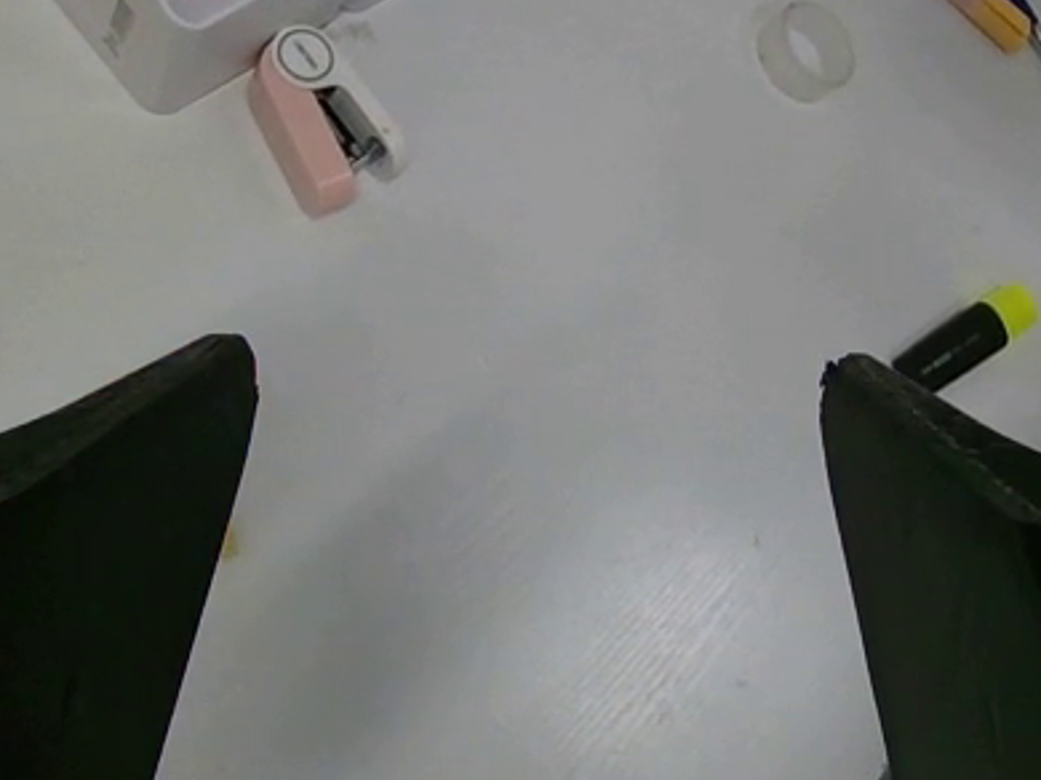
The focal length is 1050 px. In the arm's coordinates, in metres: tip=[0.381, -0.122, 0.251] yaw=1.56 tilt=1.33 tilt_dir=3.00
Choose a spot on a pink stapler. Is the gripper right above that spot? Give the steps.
Pink stapler: at (326, 129)
Going straight down, the gripper lands at: (218, 562)
Error right in the image ≈ 0.012 m
Error up in the image ≈ 0.152 m
Image right, in the arm's axes = (cos(yaw), sin(yaw)) = (cos(1.56), sin(1.56)) = (0.011, 1.000)
Image up, in the arm's axes = (-sin(yaw), cos(yaw)) = (-1.000, 0.011)
Move = error right × image right + error up × image up = 0.012 × (0.011, 1.000) + 0.152 × (-1.000, 0.011) = (-0.152, 0.014) m
Target = tip + move = (0.381, -0.122) + (-0.152, 0.014) = (0.229, -0.108) m
Distance to move = √((-0.152)² + 0.014²) = 0.153 m
Lined up (within 0.02 m)? 0.153 ≥ 0.02, so no
